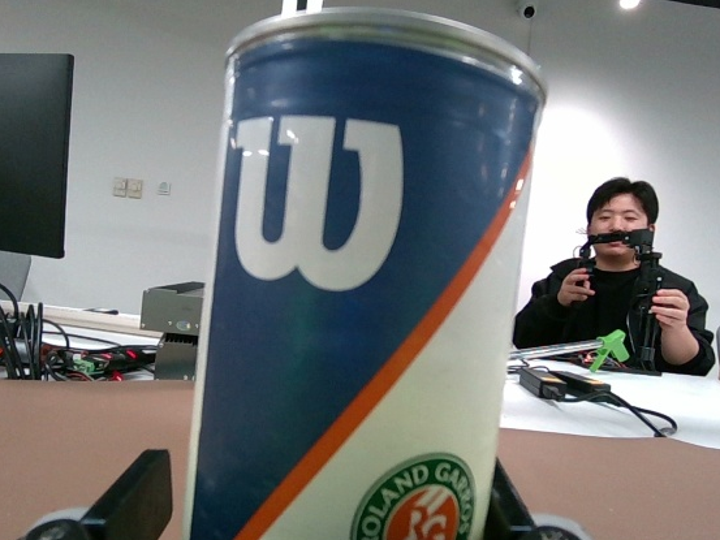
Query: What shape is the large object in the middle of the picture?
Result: A cylinder
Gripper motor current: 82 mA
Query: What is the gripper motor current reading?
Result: 82 mA
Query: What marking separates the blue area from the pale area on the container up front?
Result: A diagonal orange stripe runs between the two areas.
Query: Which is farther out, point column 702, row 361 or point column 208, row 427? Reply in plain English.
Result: It's point column 702, row 361.
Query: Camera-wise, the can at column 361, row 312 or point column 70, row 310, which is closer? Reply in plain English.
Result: It looks like the can at column 361, row 312 is nearer.
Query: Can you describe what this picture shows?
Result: A tall container with a large W on it stands close to the camera between two dark gripper fingers, while a person in dark clothes sits at a white table behind it holding a black device.
